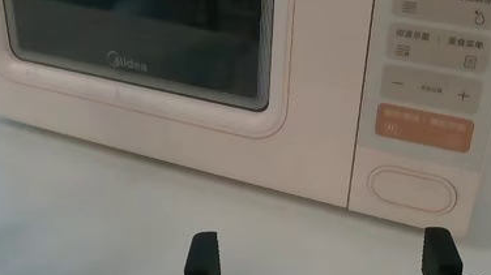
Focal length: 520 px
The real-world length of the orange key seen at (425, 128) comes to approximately 6 centimeters.
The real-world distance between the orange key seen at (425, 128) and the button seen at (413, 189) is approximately 5 centimeters.
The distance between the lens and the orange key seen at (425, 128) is 32 centimeters.
